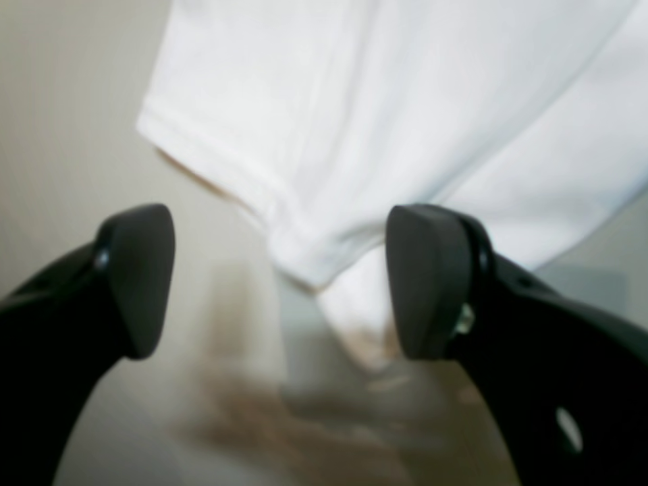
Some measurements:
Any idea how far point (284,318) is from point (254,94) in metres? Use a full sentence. Point (254,94) lies at a distance from point (284,318) of about 0.114 meters.
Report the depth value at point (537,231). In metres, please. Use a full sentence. Seen from the camera, point (537,231) lies at a depth of 0.131 meters.
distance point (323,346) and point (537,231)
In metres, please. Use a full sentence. As the crow flies, point (323,346) to point (537,231) is 0.111 meters.
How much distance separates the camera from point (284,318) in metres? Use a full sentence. The camera's distance to point (284,318) comes out to 0.199 meters.
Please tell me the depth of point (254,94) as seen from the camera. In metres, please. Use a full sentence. Looking through the camera, point (254,94) is about 0.163 meters away.
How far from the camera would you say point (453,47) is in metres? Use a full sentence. Seen from the camera, point (453,47) lies at a depth of 0.125 meters.
